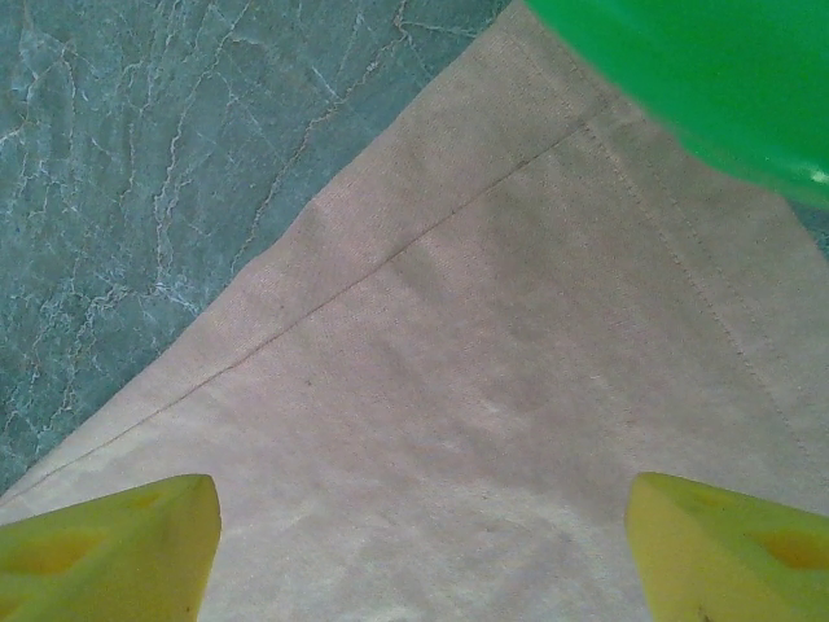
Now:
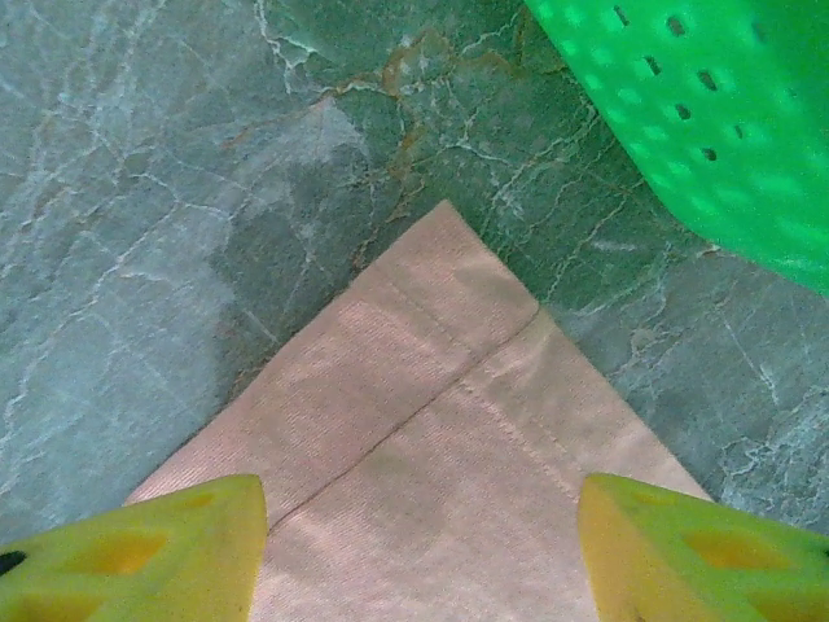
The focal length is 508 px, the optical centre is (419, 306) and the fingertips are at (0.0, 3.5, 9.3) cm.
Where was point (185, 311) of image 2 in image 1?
[273, 69]
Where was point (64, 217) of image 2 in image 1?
out of view
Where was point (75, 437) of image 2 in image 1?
[208, 169]
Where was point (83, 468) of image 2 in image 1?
[212, 194]
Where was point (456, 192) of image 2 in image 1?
out of view
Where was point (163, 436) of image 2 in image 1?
[260, 171]
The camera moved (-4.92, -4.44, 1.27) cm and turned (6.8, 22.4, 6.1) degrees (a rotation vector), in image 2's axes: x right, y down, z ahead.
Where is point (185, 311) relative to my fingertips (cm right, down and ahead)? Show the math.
Same point in image 1: (273, 69)
Lens distortion: small
With the camera's turn undone = (273, 69) rotated by (-6.8, -22.4, -6.1) degrees = (3, 126)
Disparity in y = 126 - 311 = -185 px
Pixels from centre = 126 - 306 = -180 px
Depth = (focal length · move down - pixels from centre · move ahead) / disparity = (508 · (-4.44) - (-180) · 1.27) / (-185) = (-2255.52 - (-228.6)) / (-185) = -2026.92 / (-185) = 11.0 cm
Right of the camera = (x - centre x) · depth / focal length = (185 - 419) · 11.0 / 508 = -5.1 cm
Down from the camera = (y - centre y) · depth / focal length = (311 - 306) · 11.0 / 508 = 0.1 cm
Offset = (right, down, depth) - fingertips = (-5.1, 0.1, 11.0) - (0.0, 3.5, 9.3) = (-5.1, -3.4, 1.7) cm
Between the fingers? no
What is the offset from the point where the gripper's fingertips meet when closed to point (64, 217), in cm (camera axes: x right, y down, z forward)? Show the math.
Same point in image 1: out of view, so can't triangulate
Depth by eye ≈ 10.2 cm
Right of the camera = (x - centre x) · depth / focal length = (64 - 419) · 10.2 / 508 = -7.1 cm
Down from the camera = (y - centre y) · depth / focal length = (217 - 306) · 10.2 / 508 = -1.8 cm
Offset = (right, down, depth) - fingertips = (-7.1, -1.8, 10.2) - (0.0, 3.5, 9.3) = (-7.1, -5.3, 0.9) cm
Between the fingers? no
